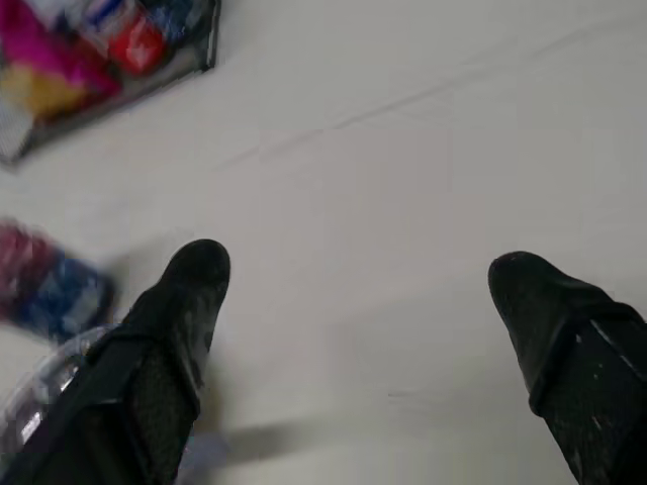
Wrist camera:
(1) Say how far point x=563, y=418 is from point x=188, y=268.
A: 2.9 centimetres B: 4.8 centimetres C: 8.1 centimetres D: 1.7 centimetres
Solution: C: 8.1 centimetres
(2) What distance is there between point x=132, y=278 and point x=213, y=38?
A: 31.0 centimetres B: 17.3 centimetres
Solution: A: 31.0 centimetres
(3) What is the depth value of point x=188, y=268?
A: 6.2 centimetres B: 13.1 centimetres C: 18.9 centimetres D: 9.0 centimetres
Solution: D: 9.0 centimetres
